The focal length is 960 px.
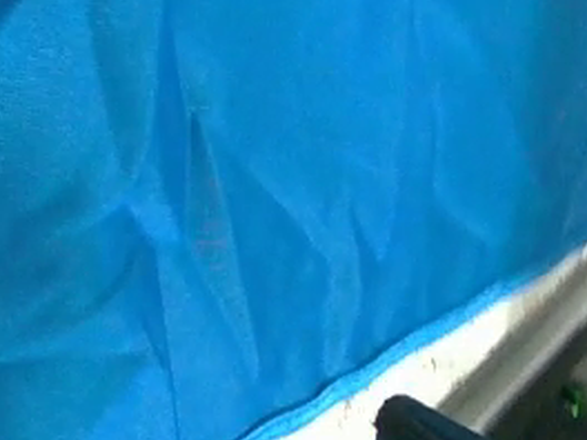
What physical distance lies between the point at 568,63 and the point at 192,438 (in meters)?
0.212

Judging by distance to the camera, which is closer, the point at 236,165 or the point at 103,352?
the point at 103,352

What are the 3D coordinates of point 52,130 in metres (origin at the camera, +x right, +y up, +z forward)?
(-0.044, 0.016, 0.170)

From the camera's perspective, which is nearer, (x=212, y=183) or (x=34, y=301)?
(x=34, y=301)

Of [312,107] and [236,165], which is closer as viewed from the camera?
[236,165]

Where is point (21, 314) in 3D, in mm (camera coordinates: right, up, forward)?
(-51, -18, 173)

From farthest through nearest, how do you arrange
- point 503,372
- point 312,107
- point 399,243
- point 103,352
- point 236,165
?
point 503,372
point 399,243
point 312,107
point 236,165
point 103,352

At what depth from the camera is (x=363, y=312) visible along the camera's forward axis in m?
0.290

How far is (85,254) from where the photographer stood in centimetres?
18.4

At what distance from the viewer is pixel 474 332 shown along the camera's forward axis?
371 mm

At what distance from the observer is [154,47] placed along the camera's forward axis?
18.6 cm

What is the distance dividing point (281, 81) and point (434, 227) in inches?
4.21

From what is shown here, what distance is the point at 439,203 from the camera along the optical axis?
1.025 feet

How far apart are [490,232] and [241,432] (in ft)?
0.461

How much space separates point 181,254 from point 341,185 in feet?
0.210

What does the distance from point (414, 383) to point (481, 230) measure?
0.057m

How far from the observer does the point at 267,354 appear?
252 mm

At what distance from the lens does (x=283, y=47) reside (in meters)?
0.222

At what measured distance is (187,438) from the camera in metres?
0.230

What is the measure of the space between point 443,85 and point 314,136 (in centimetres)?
6.5

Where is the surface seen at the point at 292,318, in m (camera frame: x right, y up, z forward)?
(-0.001, -0.026, 0.257)

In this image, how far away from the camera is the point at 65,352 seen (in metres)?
0.186

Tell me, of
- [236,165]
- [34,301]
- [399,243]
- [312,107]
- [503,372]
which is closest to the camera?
[34,301]
